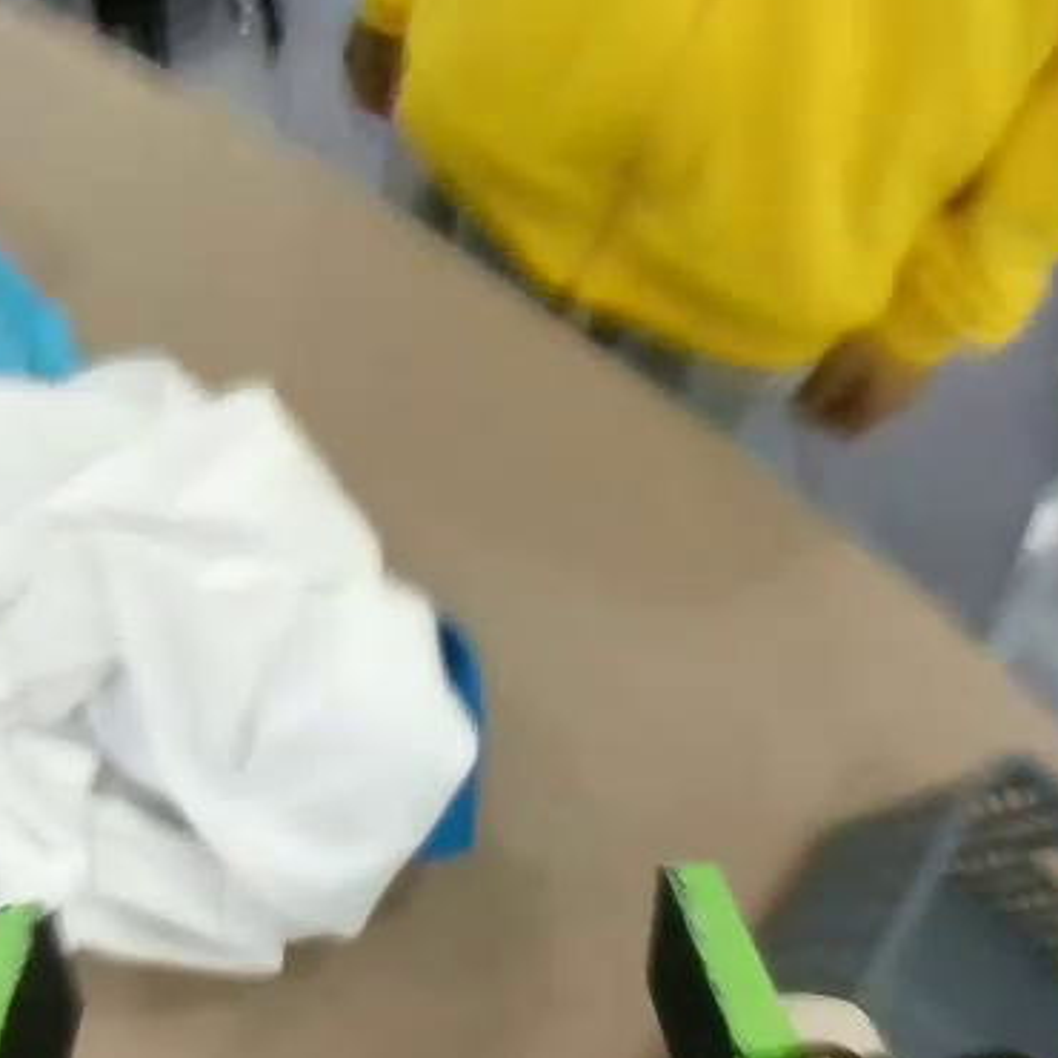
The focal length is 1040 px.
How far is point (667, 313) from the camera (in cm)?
62.2
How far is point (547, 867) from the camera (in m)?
0.41
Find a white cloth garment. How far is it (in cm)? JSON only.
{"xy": [104, 653], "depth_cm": 33.0}
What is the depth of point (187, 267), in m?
0.47
